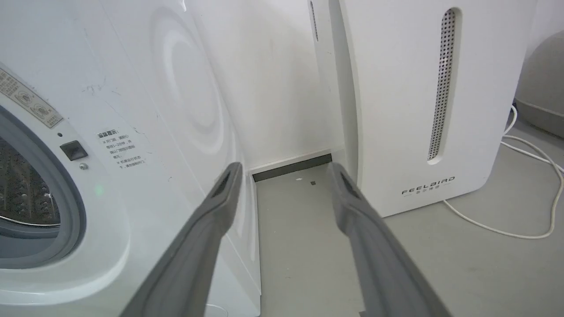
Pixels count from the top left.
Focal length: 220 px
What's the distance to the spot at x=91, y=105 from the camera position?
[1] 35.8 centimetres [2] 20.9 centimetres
[2] 20.9 centimetres
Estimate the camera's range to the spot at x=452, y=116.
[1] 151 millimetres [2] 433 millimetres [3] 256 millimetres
[2] 433 millimetres
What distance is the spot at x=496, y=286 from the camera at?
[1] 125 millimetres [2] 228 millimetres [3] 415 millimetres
[3] 415 millimetres
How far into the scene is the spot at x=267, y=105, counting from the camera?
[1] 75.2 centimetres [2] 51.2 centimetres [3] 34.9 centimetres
[1] 75.2 centimetres
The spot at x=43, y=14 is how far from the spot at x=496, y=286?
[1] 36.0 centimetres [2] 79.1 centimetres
[2] 79.1 centimetres
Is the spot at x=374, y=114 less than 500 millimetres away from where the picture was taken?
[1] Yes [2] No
[1] Yes
